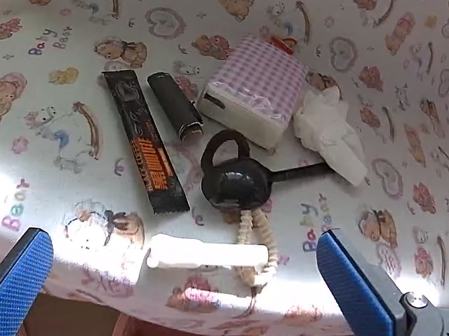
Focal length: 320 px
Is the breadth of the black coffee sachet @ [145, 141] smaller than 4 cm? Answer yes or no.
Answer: Yes
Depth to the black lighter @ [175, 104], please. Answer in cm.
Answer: 18.1 cm from the camera.
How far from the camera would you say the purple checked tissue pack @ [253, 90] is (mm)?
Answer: Maybe 180 mm.
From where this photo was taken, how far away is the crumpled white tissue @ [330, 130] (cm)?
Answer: It's about 19.5 cm away.
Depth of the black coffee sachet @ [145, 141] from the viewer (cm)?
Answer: The black coffee sachet @ [145, 141] sits about 16.6 cm away.
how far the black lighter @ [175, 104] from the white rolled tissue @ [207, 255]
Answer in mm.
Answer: About 87 mm apart.
